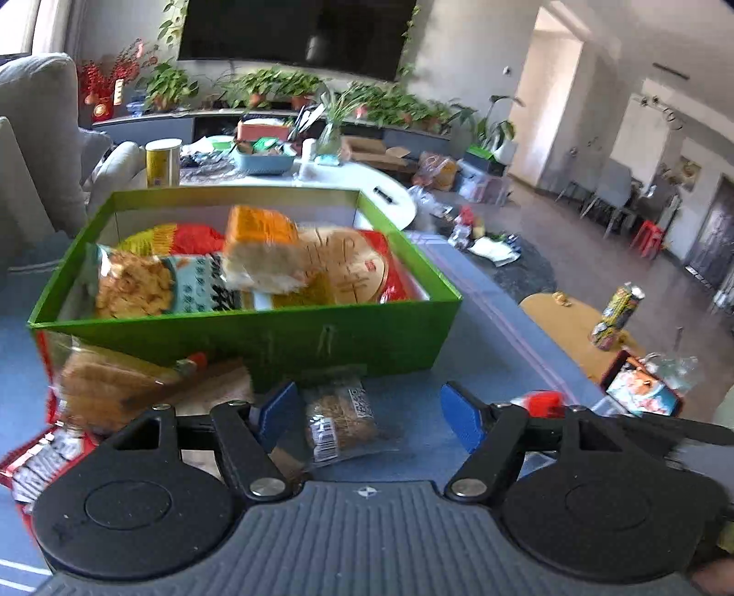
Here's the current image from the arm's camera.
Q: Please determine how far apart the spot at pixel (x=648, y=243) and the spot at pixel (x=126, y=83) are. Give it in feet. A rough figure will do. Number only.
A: 17
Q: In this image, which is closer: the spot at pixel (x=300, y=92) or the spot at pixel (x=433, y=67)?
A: spot at pixel (x=300, y=92)
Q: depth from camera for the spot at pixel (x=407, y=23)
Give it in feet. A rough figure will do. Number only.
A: 6
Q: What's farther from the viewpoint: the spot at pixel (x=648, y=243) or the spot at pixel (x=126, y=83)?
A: spot at pixel (x=648, y=243)
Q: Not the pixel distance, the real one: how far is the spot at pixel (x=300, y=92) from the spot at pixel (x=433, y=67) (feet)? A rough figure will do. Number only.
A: 4
